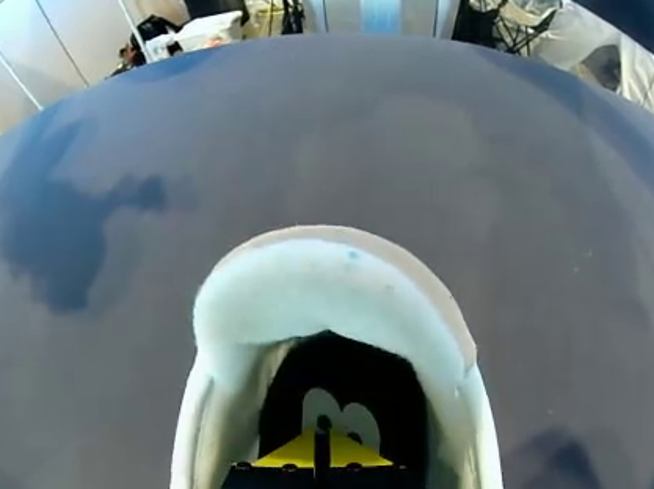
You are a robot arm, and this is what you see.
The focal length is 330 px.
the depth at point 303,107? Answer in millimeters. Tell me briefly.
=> Point 303,107 is at a depth of 257 mm.
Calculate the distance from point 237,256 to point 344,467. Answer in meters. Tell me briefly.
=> The 3D distance between point 237,256 and point 344,467 comes to 0.060 m.
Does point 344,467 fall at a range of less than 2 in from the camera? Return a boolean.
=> false
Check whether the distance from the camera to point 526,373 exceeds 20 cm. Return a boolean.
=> false
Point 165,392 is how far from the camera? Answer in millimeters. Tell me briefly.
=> The camera is separated from point 165,392 by 152 mm.
